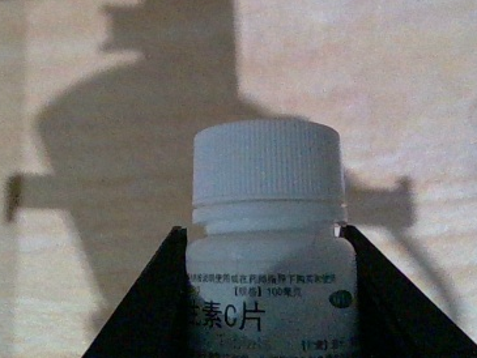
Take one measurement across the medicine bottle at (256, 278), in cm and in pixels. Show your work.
True size ≈ 2.6 cm
Endpoints: (188, 278), (356, 278)
Size in pixels = 356 − 188 = 168 px
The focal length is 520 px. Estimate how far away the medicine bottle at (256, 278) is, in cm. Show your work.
Distance = focal length × true size ÷ size in pixels = 520 × 2.6 ÷ 168 = 8.0 cm
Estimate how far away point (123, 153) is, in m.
0.23
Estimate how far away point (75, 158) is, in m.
0.24
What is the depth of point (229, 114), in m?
0.23
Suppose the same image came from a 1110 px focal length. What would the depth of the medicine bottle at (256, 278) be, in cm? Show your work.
Distance = focal length × true size ÷ size in pixels = 1110 × 2.6 ÷ 168 = 17.2 cm
